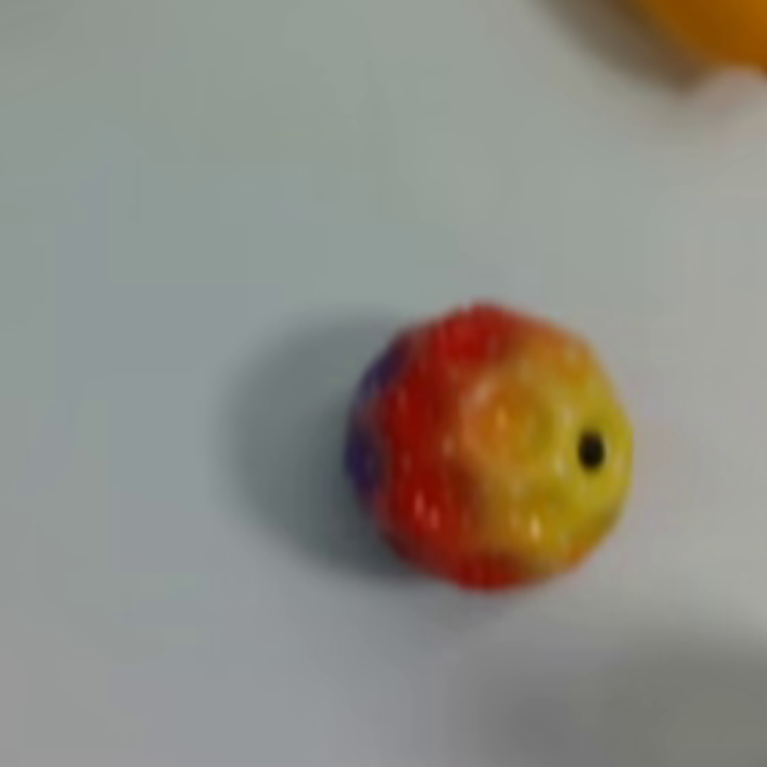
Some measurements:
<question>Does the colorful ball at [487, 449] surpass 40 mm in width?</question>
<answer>Yes</answer>
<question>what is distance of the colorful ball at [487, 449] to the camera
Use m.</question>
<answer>0.369 m</answer>
